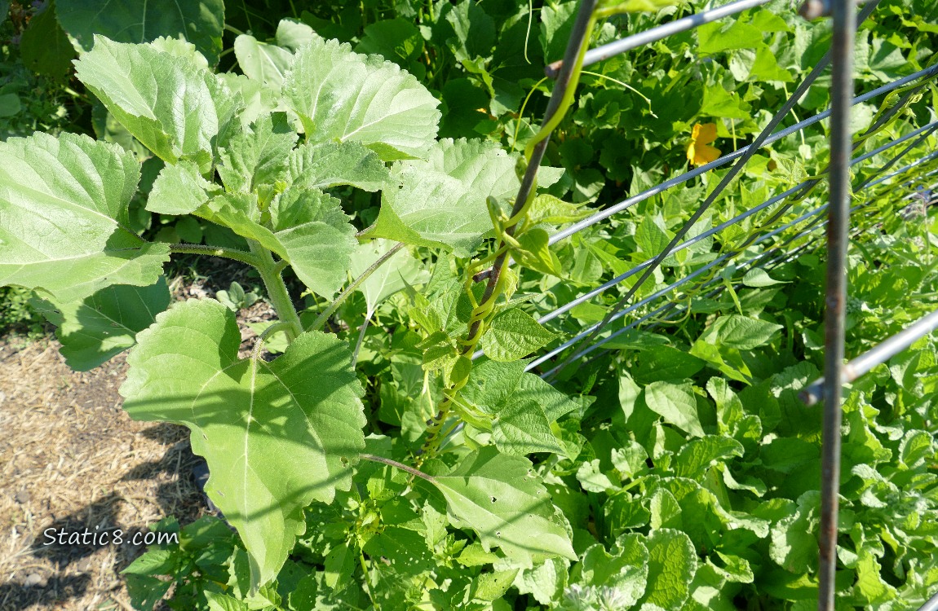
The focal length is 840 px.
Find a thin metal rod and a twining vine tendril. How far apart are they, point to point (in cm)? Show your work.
Thin metal rod: at (724, 160), depth ≈ 98.2 cm
Twining vine tendril: at (498, 261), depth ≈ 74.0 cm
Offset in the image plane ≈ 30.2 cm
Depth offset = 98.2 - 74.0 = 24.2 cm
Straight-line distance = √(offset in the image plane² + depth offset²) = √(30.2² + 24.2²) = 38.7 cm
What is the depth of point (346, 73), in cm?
97.8
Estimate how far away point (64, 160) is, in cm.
82.7
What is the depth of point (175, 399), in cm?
76.2
